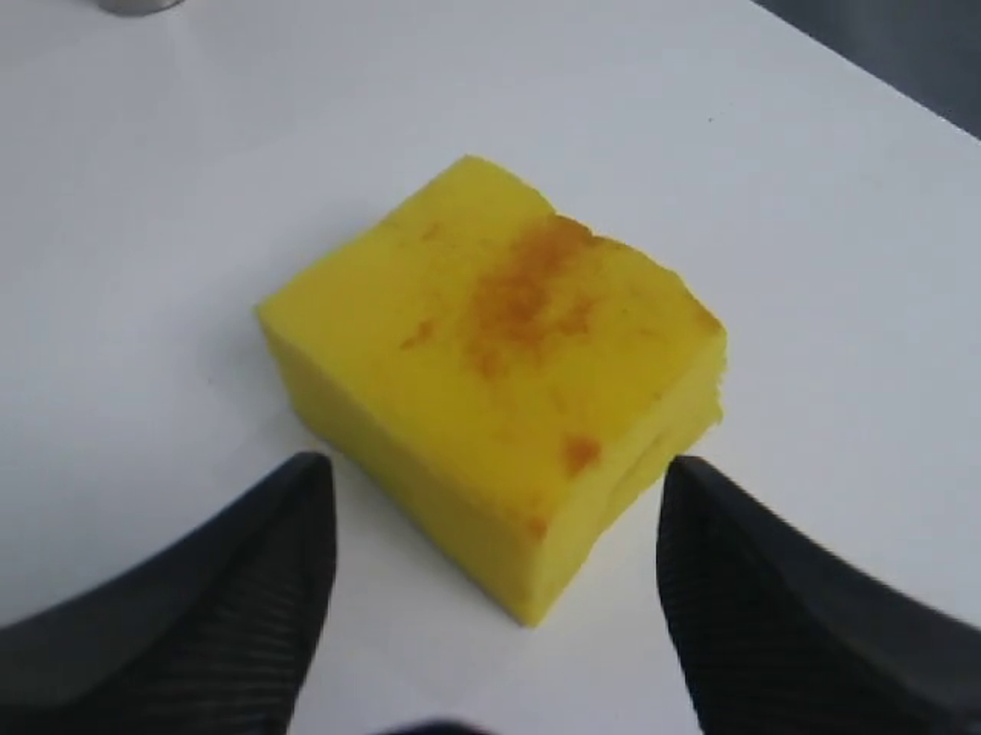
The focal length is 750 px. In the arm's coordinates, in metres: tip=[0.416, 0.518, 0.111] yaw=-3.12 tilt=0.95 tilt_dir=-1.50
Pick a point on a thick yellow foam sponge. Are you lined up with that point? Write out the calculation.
Thick yellow foam sponge: pixel (492, 351)
Where the gripper would land, going straight down: (511, 691)
Offset right in the image ≈ -0.003 m
Offset up in the image ≈ 0.082 m
Image right, in the arm's axes = (cos(yaw), sin(yaw)) = (cos(-3.12), sin(-3.12)) = (-1.000, -0.022)
Image up, in the arm's axes = (-sin(yaw), cos(yaw)) = (0.022, -1.000)
Move = offset right × image right + offset up × image up = -0.003 × (-1.000, -0.022) + 0.082 × (0.022, -1.000) = (0.005, -0.082) m
New position = tip + move = (0.416, 0.518) + (0.005, -0.082) = (0.421, 0.436) m
Distance to move = √(0.005² + (-0.082)²) = 0.082 m
Lined up (within 0.02 m)? 0.082 ≥ 0.02, so no
